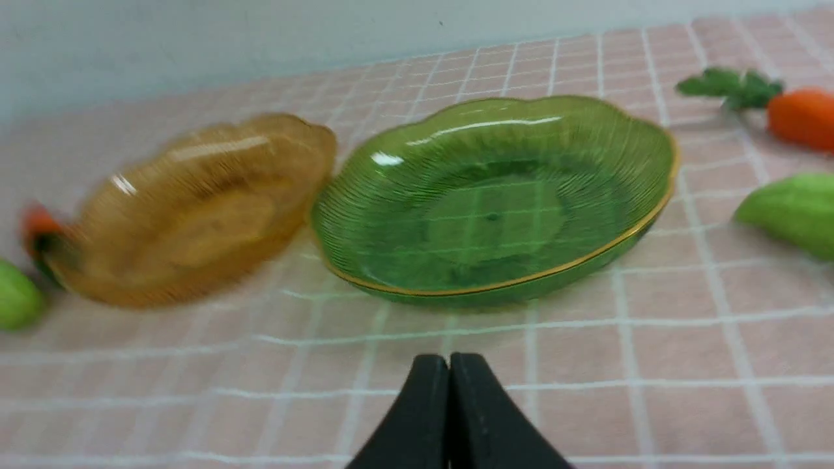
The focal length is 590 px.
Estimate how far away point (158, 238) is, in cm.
51.2
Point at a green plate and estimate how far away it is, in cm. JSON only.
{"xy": [493, 197], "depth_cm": 43.6}
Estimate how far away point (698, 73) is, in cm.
53.8
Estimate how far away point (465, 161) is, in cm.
48.3
